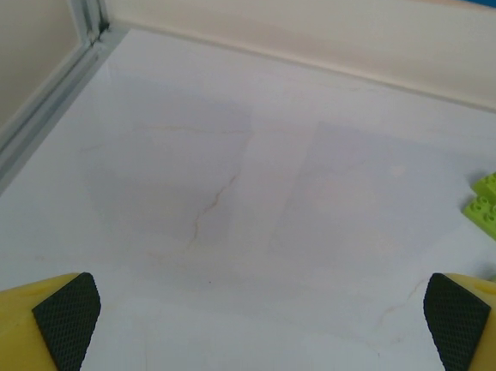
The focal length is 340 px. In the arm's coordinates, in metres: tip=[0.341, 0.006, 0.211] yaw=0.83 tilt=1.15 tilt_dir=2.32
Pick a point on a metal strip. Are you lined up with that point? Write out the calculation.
Metal strip: at (33, 122)
Where the gripper would land if lowered straight down: below the picture
Gap right in the picture ≈ -0.233 m
Gap up in the picture ≈ 0.261 m
Picture right, in the arm's axes = (cos(yaw), sin(yaw)) = (cos(0.83), sin(0.83)) = (0.675, 0.738)
Picture up, in the arm's axes = (-sin(yaw), cos(yaw)) = (-0.738, 0.675)
Move = gap right * picture right + gap up * picture up = -0.233 * (0.675, 0.738) + 0.261 * (-0.738, 0.675) = (-0.350, 0.004) m
Target = tip + move = (0.341, 0.006) + (-0.350, 0.004) = (-0.009, 0.010) m
Distance to move = sqrt((-0.350)^2 + 0.004^2) = 0.350 m
Lined up (within 0.02 m)? 0.350 >= 0.02, so no
